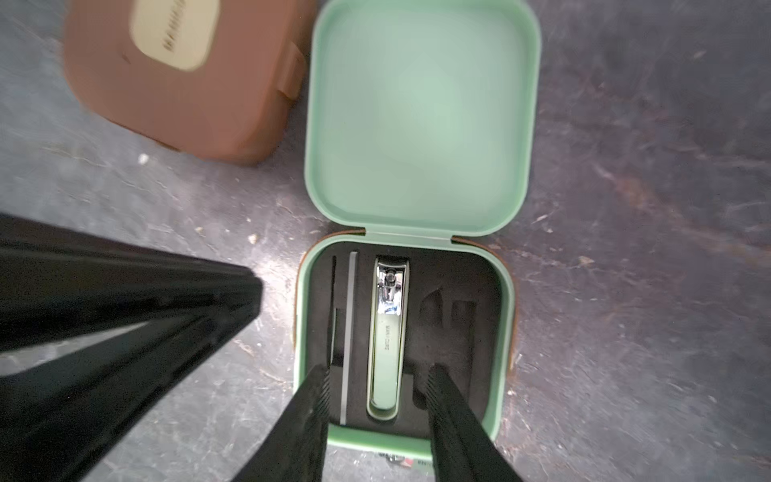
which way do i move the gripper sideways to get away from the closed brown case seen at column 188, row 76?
right
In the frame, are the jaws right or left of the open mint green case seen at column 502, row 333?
left
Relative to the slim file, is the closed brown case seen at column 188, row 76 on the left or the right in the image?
left
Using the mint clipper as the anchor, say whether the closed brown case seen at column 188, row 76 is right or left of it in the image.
left
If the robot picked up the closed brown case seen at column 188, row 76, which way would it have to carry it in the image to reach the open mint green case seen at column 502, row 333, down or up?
down
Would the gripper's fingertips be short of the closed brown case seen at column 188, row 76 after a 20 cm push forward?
no
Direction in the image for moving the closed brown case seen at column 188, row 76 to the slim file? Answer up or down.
down
